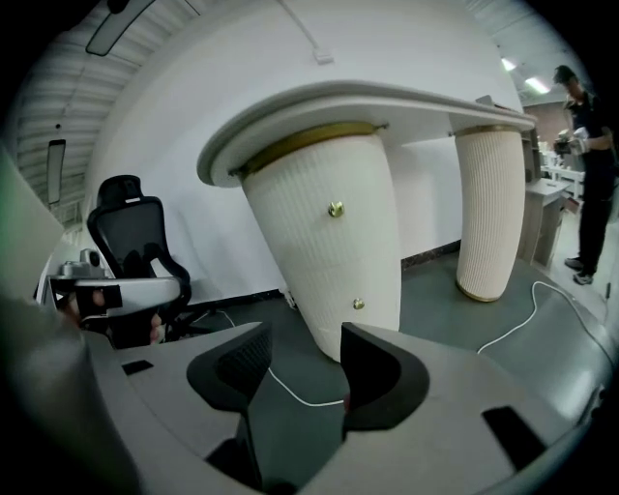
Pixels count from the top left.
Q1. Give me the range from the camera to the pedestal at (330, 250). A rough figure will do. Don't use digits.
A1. Eleven inches.

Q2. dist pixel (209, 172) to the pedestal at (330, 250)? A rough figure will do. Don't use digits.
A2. Twelve inches.

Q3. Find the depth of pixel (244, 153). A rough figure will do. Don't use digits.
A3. Nine inches.

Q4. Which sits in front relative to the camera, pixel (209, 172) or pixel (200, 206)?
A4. Pixel (209, 172).

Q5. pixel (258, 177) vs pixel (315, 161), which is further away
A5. Pixel (258, 177).

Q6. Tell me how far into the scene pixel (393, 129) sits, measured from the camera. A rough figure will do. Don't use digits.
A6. Ten inches.

